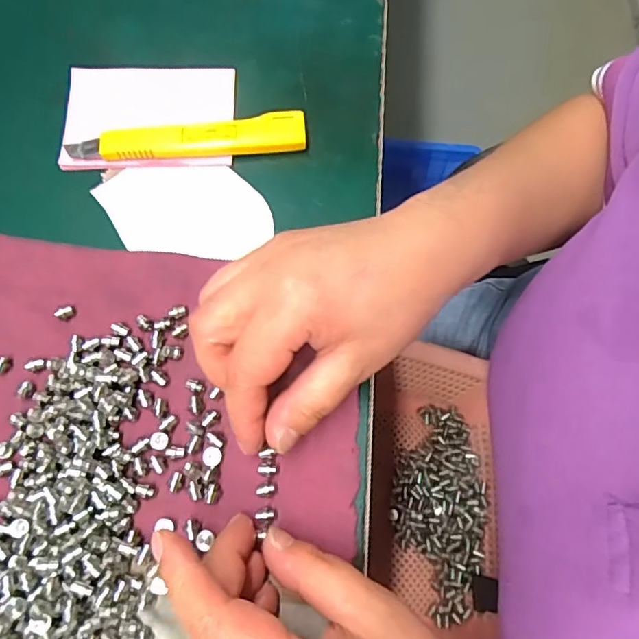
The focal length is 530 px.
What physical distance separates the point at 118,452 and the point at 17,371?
6.9 centimetres

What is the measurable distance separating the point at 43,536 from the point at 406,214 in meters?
0.216

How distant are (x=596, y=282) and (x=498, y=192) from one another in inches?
2.64

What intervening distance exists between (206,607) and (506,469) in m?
0.146

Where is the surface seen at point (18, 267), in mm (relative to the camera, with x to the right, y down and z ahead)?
(-159, -28, 280)

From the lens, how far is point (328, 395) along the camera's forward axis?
22.7cm

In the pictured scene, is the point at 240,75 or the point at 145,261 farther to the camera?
the point at 240,75

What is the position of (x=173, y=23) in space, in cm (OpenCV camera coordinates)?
(-9.1, -18.5, 33.0)

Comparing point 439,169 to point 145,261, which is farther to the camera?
point 439,169

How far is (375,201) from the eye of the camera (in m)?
0.298

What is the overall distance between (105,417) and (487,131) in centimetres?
191.7

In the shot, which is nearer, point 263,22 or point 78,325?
point 78,325

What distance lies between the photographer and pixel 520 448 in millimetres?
238

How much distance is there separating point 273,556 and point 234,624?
1.64 inches

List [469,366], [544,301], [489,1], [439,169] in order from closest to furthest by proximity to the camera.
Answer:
[544,301] → [469,366] → [439,169] → [489,1]

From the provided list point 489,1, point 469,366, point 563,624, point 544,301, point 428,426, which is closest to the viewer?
point 563,624

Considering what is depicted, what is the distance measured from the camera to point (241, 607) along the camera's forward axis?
18.1 cm

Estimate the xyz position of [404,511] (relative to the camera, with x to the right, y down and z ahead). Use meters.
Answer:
(0.065, 0.148, 0.408)

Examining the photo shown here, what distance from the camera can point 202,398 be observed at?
0.258m

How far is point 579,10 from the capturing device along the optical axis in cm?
145.7

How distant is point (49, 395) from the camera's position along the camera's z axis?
0.837 ft

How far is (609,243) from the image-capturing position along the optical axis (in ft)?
0.715

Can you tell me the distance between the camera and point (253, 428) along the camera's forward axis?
228 mm
